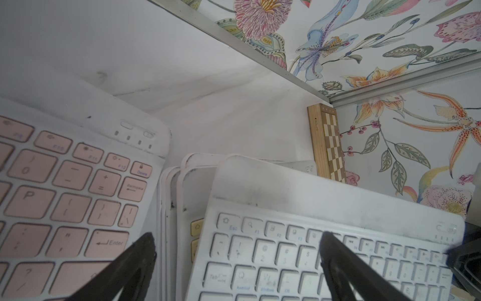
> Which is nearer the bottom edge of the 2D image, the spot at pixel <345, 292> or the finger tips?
The spot at pixel <345, 292>.
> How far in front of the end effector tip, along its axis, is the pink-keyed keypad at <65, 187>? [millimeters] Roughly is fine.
17 millimeters.
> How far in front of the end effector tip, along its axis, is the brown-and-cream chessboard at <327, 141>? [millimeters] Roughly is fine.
281 millimeters.
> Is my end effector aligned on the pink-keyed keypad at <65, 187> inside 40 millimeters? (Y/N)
N.
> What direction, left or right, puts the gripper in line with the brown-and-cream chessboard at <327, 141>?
Right.
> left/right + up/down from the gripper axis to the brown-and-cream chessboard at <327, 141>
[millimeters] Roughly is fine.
200 millimeters right; 72 millimeters down.
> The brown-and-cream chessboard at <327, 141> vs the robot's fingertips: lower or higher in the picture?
Higher.
